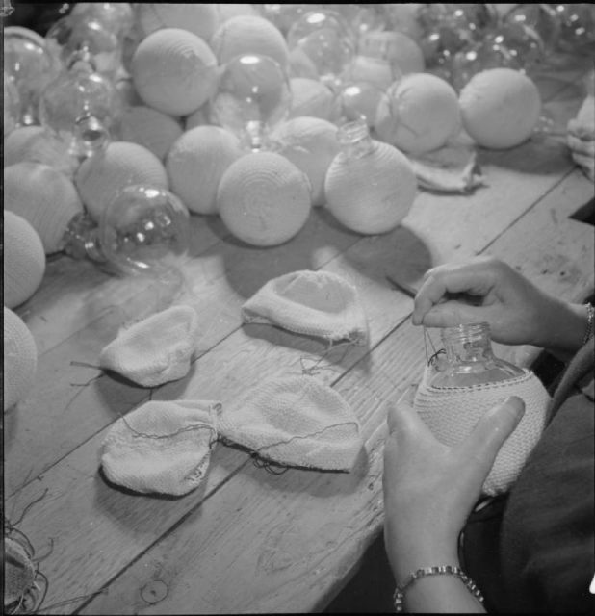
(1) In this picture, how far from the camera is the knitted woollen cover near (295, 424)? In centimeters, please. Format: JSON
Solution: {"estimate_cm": 126}
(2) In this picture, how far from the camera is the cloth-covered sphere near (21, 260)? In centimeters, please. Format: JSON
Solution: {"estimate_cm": 143}
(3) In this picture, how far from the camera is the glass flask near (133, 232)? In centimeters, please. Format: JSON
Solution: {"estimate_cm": 147}
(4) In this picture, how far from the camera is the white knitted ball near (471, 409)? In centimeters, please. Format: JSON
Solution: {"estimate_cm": 112}
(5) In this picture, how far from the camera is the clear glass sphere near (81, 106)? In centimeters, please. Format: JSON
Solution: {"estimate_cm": 159}
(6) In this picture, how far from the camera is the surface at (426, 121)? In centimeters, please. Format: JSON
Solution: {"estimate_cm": 171}
